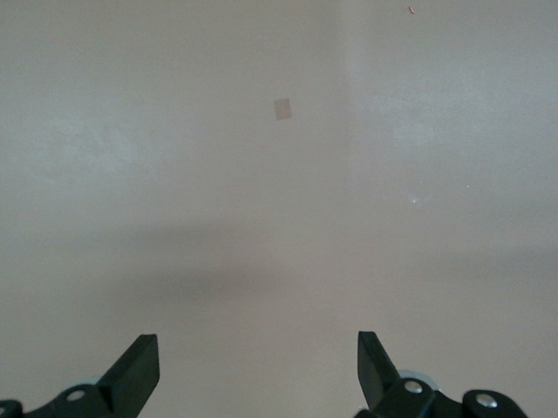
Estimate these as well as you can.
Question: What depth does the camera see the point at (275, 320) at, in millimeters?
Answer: about 554 mm

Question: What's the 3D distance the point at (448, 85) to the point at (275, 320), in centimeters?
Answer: about 44.8 cm

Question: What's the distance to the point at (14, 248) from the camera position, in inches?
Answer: about 22.2 in

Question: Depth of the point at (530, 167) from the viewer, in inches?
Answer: about 19.6 in

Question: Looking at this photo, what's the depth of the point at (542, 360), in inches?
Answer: about 21.1 in

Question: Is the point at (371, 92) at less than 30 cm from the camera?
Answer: no

